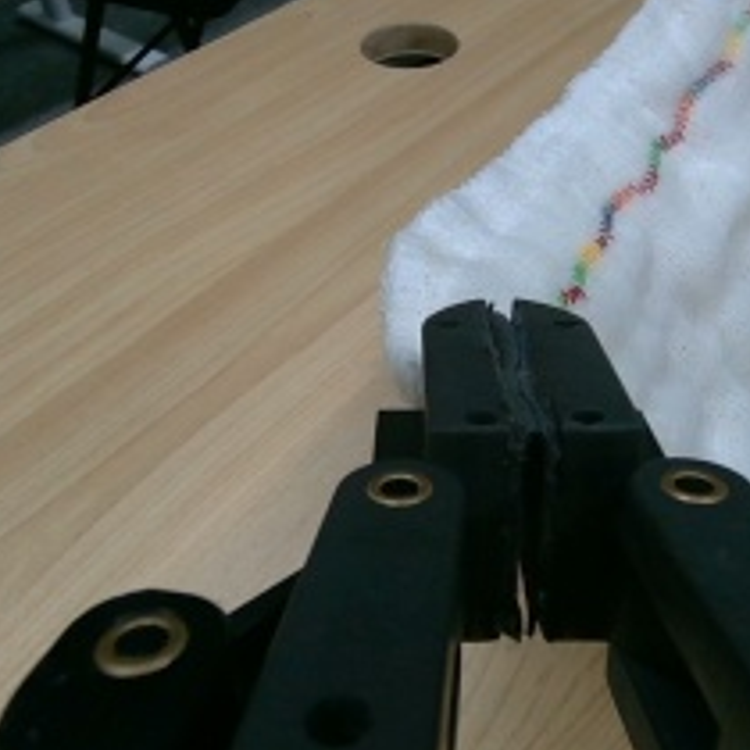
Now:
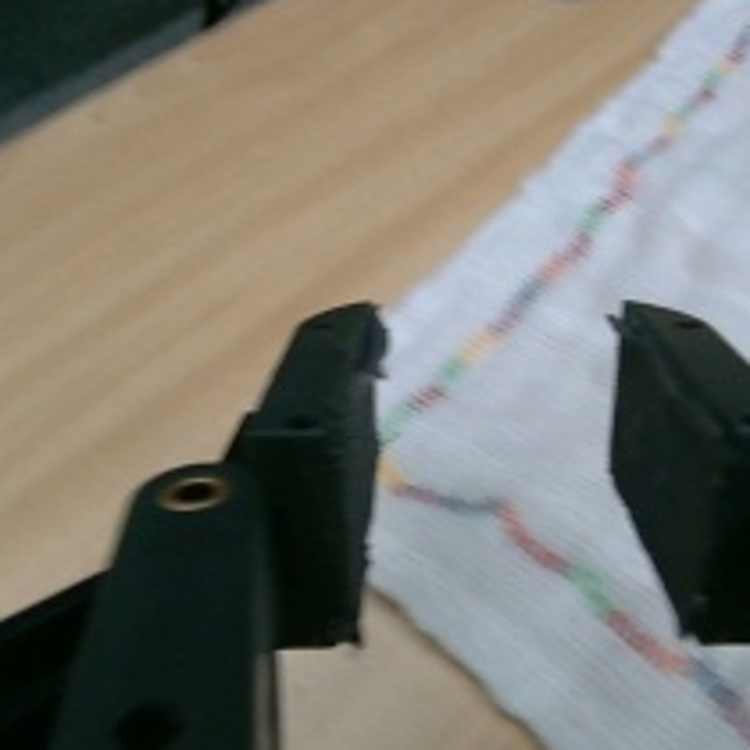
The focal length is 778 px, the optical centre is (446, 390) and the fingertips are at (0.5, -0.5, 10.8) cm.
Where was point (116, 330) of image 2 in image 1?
[28, 339]
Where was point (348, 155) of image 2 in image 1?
[230, 192]
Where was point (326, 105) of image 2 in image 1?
[208, 154]
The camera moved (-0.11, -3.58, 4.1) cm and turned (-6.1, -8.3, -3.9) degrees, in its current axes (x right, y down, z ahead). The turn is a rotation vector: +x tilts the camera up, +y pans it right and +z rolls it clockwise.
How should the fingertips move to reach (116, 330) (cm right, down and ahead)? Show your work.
Match in image 1: (28, 339)
Lens distortion: small
With the camera's turn undone = (28, 339) rotated by (6.1, 8.3, 3.9) degrees = (166, 237)
Shift in y = 237 - 330 = -93 px
Pixels from centre = 237 - 390 = -153 px
Depth = (focal length * move down - pixels from centre * move ahead) / shift = (778 * (-3.58) - (-153) * 4.1) / (-93) = (-2785.24 - (-627.3)) / (-93) = -2157.94 / (-93) = 23.2 cm
Right of the camera = (x - centre x) * depth / focal length = (116 - 446) * 23.2 / 778 = -9.8 cm
Down from the camera = (y - centre y) * depth / focal length = (330 - 390) * 23.2 / 778 = -1.8 cm
From the fingertips = (right, down, depth) - fingertips = (-9.8, -1.8, 23.2) - (0.5, -0.5, 10.8) = (-10.3, -1.3, 12.4) cm
If I closed now, would that point be between the fingertips? no
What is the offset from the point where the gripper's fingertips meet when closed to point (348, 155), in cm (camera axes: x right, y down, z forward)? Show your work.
Match in image 1: (230, 192)
Lens distortion: small
With the camera's turn undone = (230, 192) rotated by (6.1, 8.3, 3.9) degrees = (359, 97)
Shift in y = 97 - 155 = -58 px
Pixels from centre = 97 - 390 = -293 px
Depth = (focal length * move down - pixels from centre * move ahead) / shift = (778 * (-3.58) - (-293) * 4.1) / (-58) = (-2785.24 - (-1201.3)) / (-58) = -1583.94 / (-58) = 27.3 cm
Right of the camera = (x - centre x) * depth / focal length = (348 - 446) * 27.3 / 778 = -3.4 cm
Down from the camera = (y - centre y) * depth / focal length = (155 - 390) * 27.3 / 778 = -8.2 cm
From the fingertips = (right, down, depth) - fingertips = (-3.4, -8.2, 27.3) - (0.5, -0.5, 10.8) = (-3.9, -7.7, 16.5) cm
If I closed now, would that point be between the fingertips? no
